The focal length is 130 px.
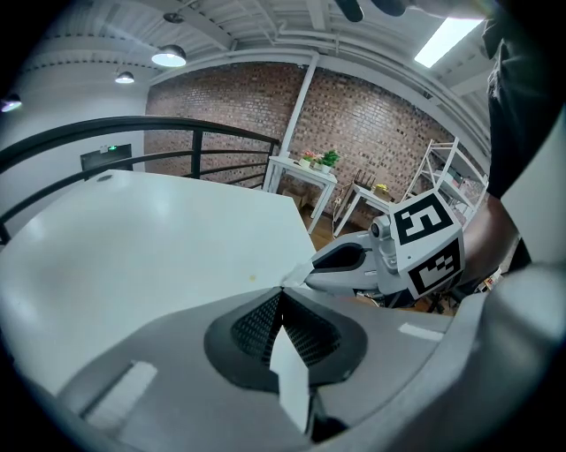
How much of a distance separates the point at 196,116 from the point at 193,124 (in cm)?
268.1

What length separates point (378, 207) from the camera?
1616mm

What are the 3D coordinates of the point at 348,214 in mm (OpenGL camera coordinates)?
(889, 135, -1729)

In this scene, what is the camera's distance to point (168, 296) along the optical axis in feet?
0.403

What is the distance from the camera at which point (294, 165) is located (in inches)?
56.89

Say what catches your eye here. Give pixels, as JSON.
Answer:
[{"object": "strip light", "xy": [450, 40]}]

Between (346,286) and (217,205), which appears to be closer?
(346,286)

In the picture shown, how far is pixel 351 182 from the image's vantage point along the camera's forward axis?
2.021m

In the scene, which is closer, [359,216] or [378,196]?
[378,196]

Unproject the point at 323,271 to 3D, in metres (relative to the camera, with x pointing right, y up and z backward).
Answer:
(0.051, -0.063, -0.166)

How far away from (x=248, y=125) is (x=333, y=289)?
9.207 ft

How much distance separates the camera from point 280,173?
2068mm

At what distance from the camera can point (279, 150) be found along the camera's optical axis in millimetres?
2145

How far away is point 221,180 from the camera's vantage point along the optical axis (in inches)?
107.04

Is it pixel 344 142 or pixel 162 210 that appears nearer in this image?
pixel 162 210

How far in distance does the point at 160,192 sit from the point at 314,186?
2202 millimetres

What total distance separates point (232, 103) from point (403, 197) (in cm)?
351.6

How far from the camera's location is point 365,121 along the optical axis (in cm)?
154.6
